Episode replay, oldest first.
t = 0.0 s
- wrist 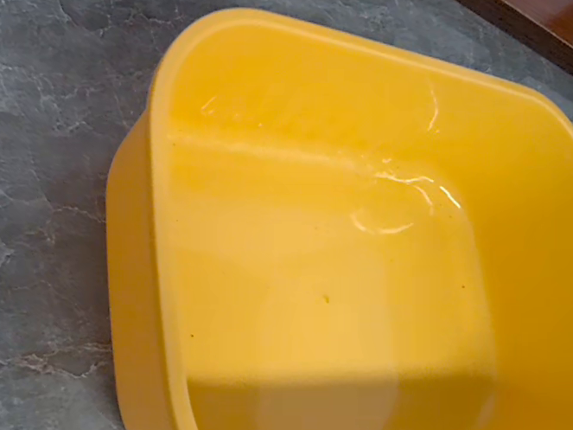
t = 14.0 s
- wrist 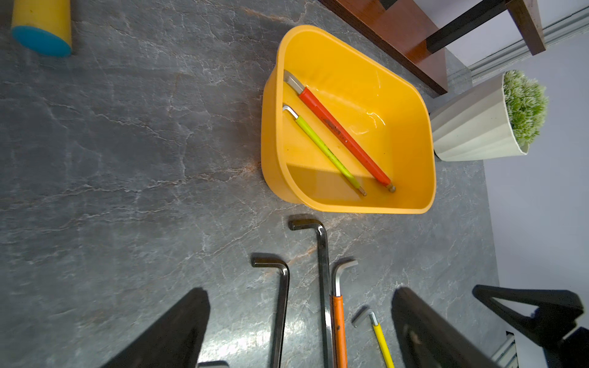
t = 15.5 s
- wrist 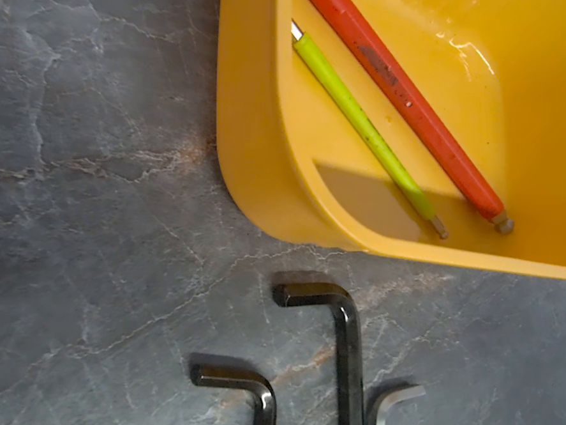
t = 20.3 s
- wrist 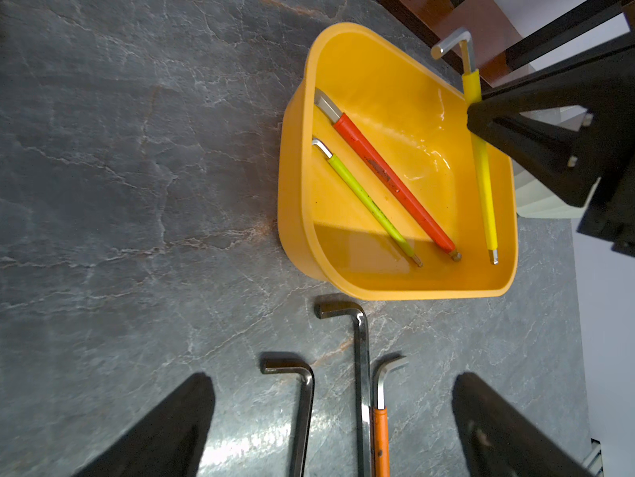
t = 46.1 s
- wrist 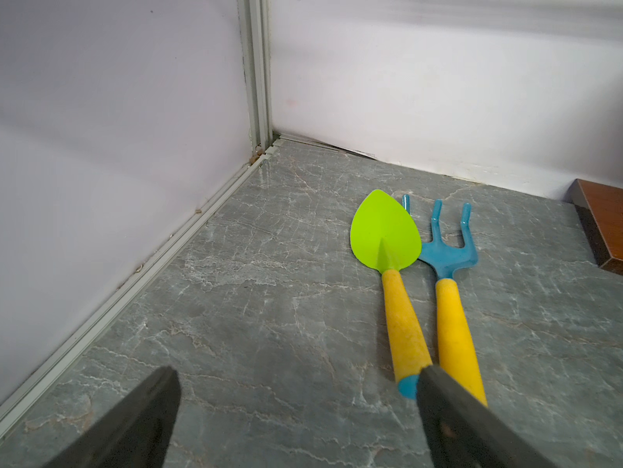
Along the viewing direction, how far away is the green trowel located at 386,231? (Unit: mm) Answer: Maybe 292 millimetres.
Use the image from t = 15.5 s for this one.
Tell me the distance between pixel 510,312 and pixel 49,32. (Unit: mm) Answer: Just about 319 millimetres.
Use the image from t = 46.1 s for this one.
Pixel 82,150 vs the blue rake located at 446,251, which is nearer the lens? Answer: Pixel 82,150 sits closer.
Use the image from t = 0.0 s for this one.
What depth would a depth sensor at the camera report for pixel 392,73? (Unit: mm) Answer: I'd estimate 261 millimetres.
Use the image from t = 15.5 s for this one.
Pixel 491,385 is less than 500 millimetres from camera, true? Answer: yes
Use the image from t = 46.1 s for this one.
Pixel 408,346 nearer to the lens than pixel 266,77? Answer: yes
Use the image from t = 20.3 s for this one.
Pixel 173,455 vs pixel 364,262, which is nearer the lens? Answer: Pixel 173,455 is closer to the camera.
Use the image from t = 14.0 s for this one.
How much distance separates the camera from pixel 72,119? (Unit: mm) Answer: Depth: 146 millimetres.
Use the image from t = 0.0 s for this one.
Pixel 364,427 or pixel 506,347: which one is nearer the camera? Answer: Pixel 364,427, it seems.
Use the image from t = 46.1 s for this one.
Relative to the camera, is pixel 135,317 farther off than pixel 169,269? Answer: no
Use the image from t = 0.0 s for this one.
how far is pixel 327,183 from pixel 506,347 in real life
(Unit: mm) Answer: roughly 131 millimetres
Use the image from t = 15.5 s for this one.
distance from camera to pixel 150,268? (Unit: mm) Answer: Depth: 164 millimetres.
